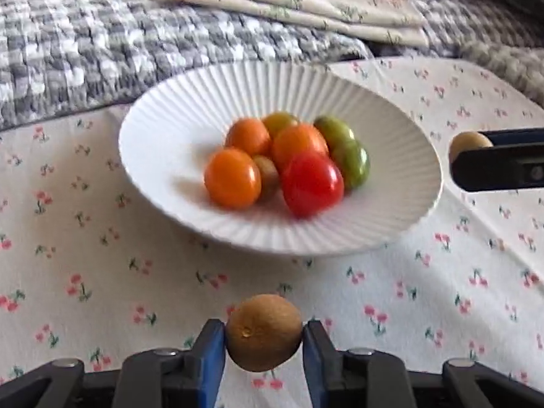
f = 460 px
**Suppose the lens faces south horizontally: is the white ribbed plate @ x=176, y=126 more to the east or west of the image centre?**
east

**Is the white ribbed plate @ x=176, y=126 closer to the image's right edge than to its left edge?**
no

